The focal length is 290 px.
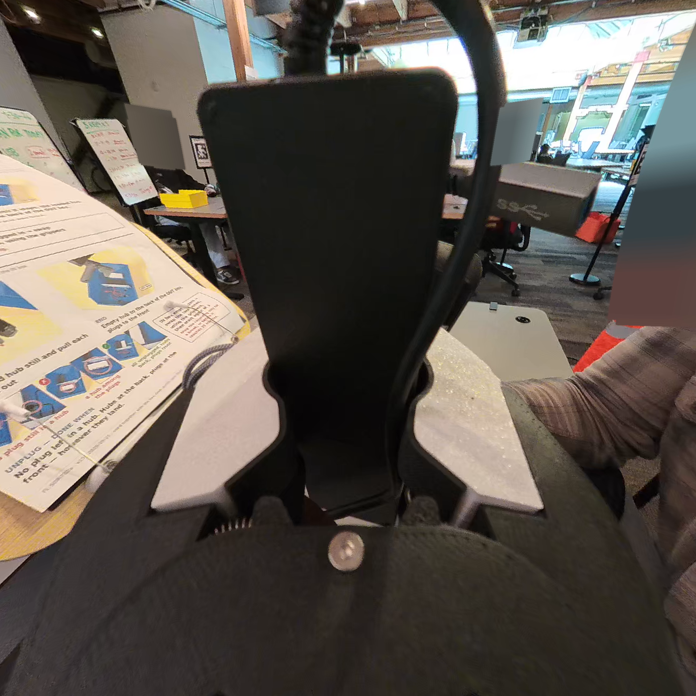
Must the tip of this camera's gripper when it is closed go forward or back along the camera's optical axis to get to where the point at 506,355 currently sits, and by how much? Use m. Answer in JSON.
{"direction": "forward", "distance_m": 0.493}

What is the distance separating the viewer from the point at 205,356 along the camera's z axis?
340mm

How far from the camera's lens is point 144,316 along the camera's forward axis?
1.115 feet

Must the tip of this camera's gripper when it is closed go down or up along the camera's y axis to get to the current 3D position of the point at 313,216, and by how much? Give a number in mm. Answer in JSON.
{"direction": "up", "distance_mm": 18}

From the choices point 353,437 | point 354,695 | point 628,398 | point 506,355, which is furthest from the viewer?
point 506,355

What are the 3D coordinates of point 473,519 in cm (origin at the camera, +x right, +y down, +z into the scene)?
(2.6, 3.6, 6.1)

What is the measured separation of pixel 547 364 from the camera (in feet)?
1.99

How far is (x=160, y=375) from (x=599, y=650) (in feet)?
1.17

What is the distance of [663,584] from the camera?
308 mm

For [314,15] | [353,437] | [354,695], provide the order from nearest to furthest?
[354,695]
[314,15]
[353,437]

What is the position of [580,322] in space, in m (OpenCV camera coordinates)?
(1.741, -0.189, 2.186)

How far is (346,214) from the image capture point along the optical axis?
0.06 metres

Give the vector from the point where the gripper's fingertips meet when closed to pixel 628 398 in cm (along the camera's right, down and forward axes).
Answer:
(32.1, 6.9, 19.2)

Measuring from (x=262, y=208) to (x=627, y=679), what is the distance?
97 millimetres

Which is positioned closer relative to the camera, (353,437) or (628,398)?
(353,437)

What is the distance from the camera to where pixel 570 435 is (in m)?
0.34

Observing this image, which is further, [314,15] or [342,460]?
[342,460]

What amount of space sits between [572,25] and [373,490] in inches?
309.65

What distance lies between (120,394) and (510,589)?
33.7cm

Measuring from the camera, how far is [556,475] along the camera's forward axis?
0.06m

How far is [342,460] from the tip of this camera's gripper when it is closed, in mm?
62

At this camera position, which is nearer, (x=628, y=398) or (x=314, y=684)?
(x=314, y=684)

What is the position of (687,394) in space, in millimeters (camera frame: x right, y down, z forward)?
(346, 48, 298)

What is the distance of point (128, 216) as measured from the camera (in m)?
4.84

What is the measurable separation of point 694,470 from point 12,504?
23.04 inches

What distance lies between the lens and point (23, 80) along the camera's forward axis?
4633 millimetres
